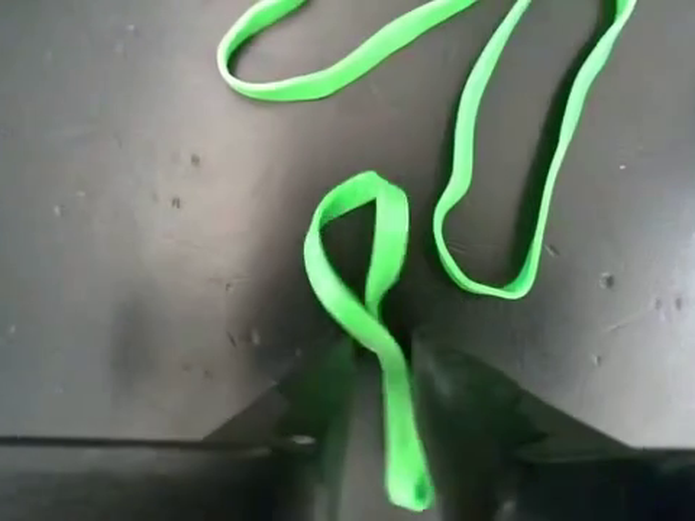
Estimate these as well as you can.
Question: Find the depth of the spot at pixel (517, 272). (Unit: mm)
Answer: The camera is 111mm from the spot at pixel (517, 272).

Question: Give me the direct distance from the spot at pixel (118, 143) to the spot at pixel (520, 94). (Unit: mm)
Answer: About 90mm, straight-line.

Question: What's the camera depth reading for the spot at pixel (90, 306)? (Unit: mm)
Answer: The depth is 104mm.

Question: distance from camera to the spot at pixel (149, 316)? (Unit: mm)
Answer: About 106mm.

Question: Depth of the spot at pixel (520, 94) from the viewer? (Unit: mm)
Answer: 107mm.

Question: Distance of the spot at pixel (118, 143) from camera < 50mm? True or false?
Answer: false

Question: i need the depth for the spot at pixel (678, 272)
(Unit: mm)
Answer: Maybe 115mm.

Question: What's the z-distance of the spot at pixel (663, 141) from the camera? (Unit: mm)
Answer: Close to 111mm.

